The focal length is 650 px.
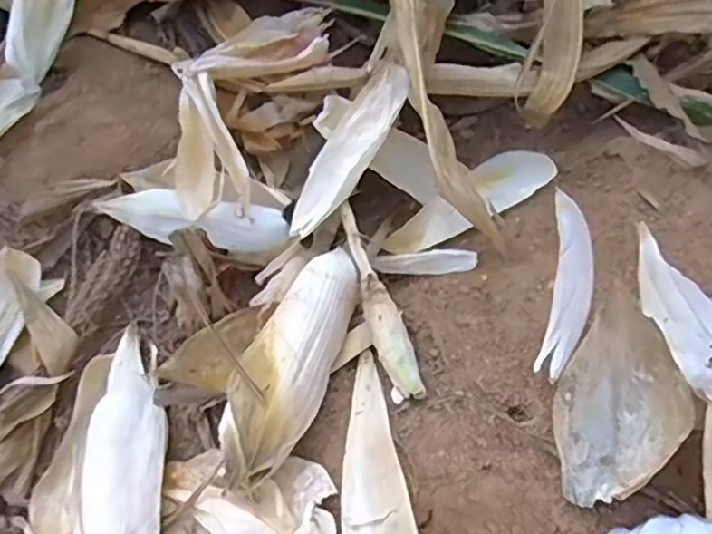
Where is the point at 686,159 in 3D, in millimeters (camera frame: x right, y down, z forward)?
(340, -111, 665)

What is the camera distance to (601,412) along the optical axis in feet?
1.750

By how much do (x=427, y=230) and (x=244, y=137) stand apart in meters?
0.259

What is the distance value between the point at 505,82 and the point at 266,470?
1.610 feet

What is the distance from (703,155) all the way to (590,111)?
0.609 feet

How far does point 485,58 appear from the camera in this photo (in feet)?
2.703

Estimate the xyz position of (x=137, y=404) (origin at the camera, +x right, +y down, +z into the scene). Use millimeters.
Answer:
(-206, 129, 613)

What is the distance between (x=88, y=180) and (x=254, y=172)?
197 mm

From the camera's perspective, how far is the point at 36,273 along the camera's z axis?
0.685 metres

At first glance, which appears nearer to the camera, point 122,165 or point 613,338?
point 613,338

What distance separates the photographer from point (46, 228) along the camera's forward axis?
2.487ft

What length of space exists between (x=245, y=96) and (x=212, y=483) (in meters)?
0.462

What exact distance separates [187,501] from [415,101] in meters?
0.459

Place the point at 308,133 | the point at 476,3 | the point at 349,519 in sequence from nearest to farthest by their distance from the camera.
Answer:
the point at 349,519 → the point at 308,133 → the point at 476,3

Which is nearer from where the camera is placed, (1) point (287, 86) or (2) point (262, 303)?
(2) point (262, 303)

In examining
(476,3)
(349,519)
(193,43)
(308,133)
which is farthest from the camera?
(476,3)

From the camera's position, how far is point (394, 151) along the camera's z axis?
758mm

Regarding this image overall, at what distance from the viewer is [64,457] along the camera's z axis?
613 millimetres

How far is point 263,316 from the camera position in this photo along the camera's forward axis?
0.643 m

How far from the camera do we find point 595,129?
0.793m

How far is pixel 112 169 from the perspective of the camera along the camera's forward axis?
2.631ft

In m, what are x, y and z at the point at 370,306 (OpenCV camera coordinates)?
(0.014, 0.038, 0.633)
